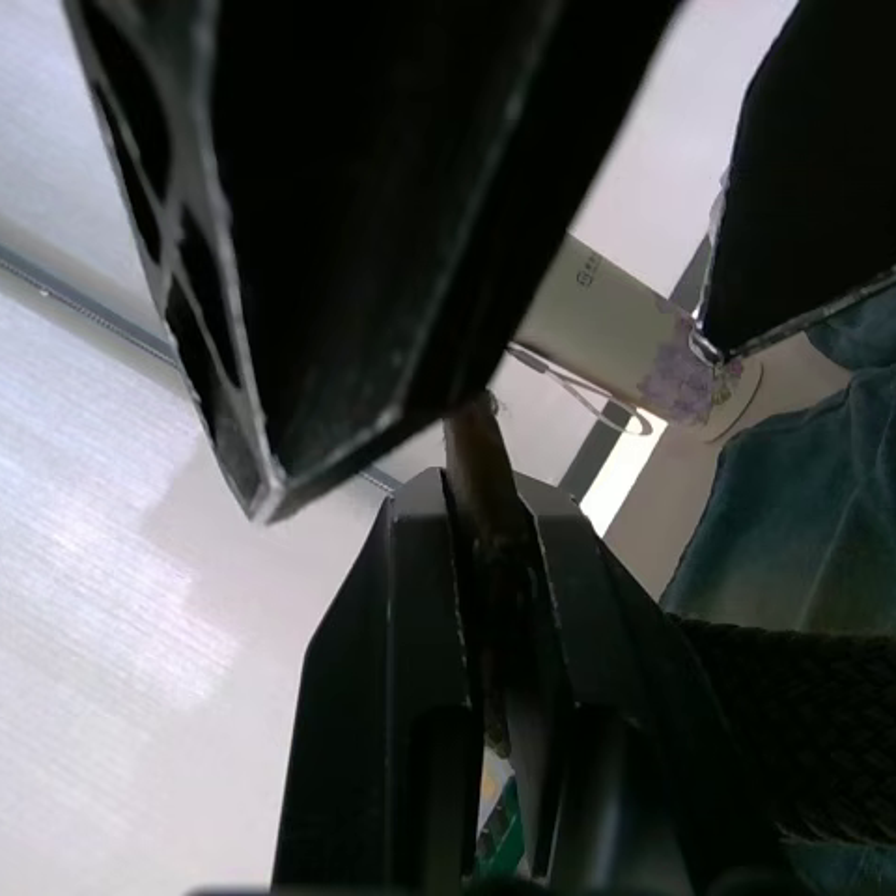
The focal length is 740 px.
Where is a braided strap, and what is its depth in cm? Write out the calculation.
Position in the image: (874, 738)
Edge pixels: (835, 840), (847, 637)
Size in pixels = √((847 − 835)² + (840 − 637)²) = 203 px
Actual size ≈ 2.0 cm
Depth = focal length × actual size / size in pixels = 740 × 2.0 / 203 = 7.3 cm
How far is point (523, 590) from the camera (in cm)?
7.5
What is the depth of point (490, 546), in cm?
7.5
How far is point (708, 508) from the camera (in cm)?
42.8
